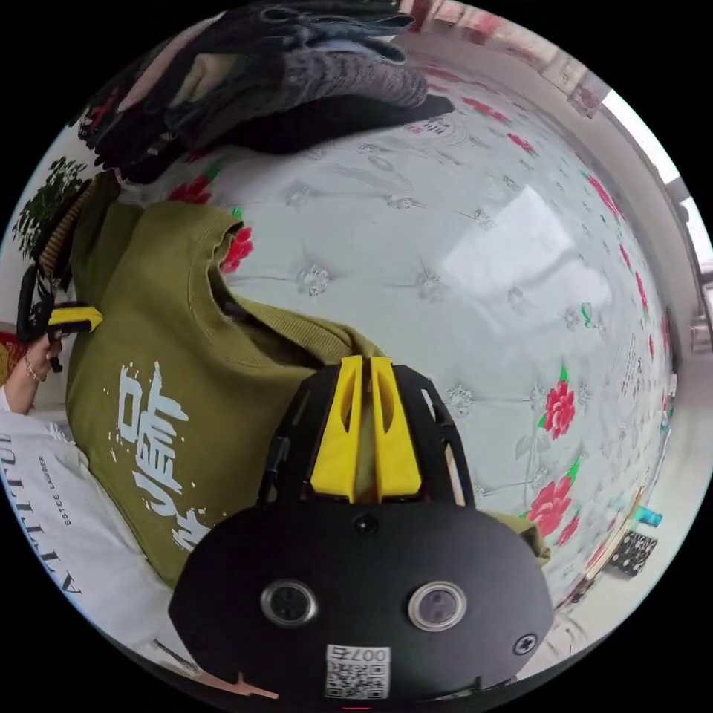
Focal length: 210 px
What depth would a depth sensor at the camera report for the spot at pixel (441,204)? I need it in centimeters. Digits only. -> 21.5
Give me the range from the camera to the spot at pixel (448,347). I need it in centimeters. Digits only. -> 20.7
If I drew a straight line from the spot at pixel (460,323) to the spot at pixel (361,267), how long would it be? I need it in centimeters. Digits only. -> 12.2
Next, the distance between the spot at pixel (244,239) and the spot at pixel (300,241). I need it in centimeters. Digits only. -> 7.4
